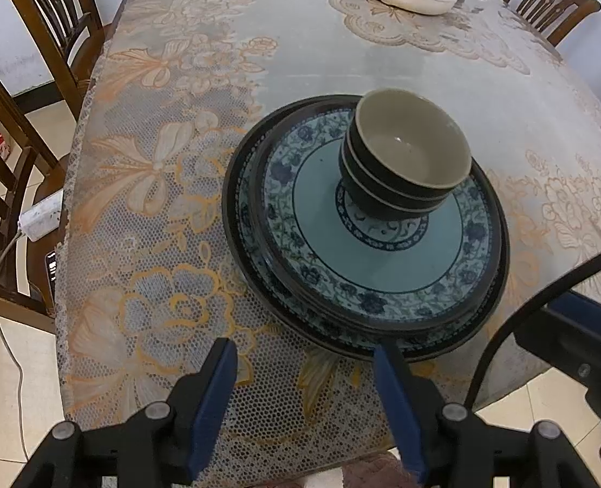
> More than 60 centimetres between the camera and the surface at (456,43)?
[a] Yes
[b] No
b
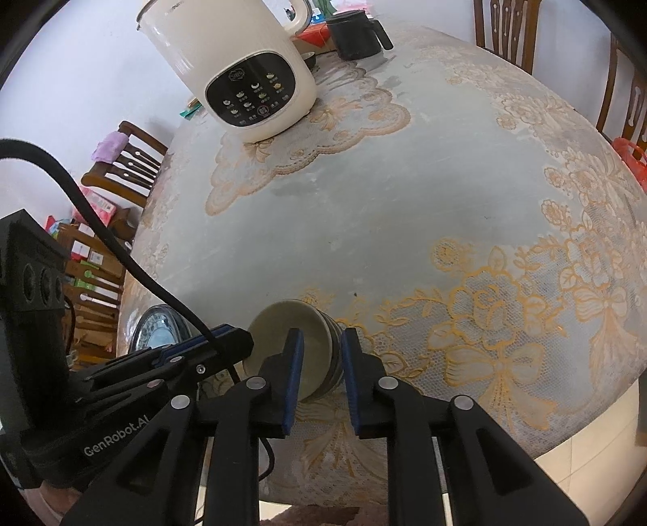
> More than 8.8 centimetres between the camera and the surface at (406,296)?
[a] Yes
[b] No
a
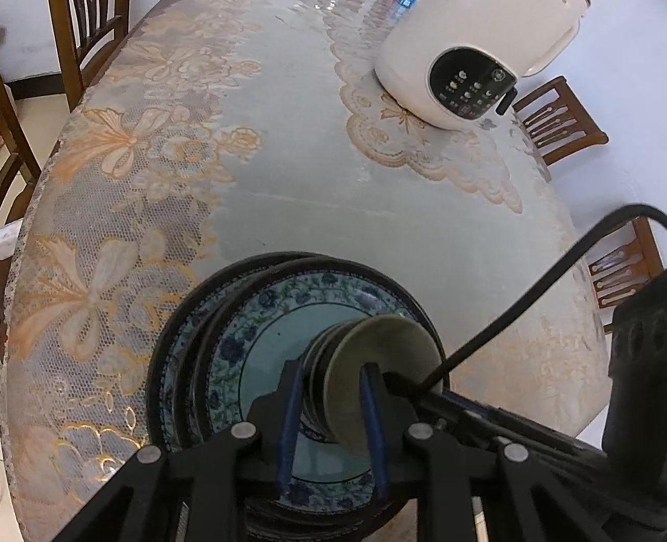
> More than 3 centimetres between the camera and the surface at (517,451)?
[a] No
[b] Yes
b
